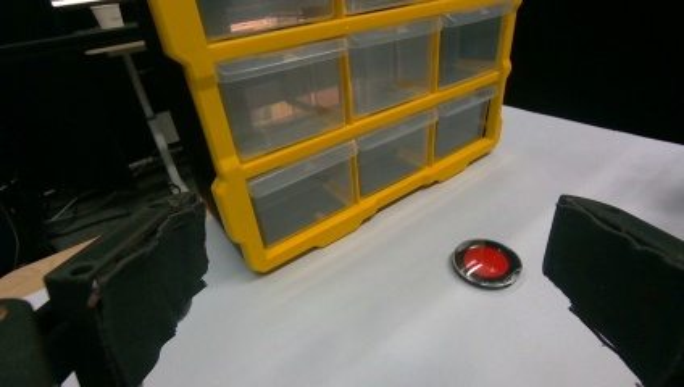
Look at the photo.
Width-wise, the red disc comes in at 40 mm.
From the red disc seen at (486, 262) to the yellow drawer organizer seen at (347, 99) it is 201 mm.
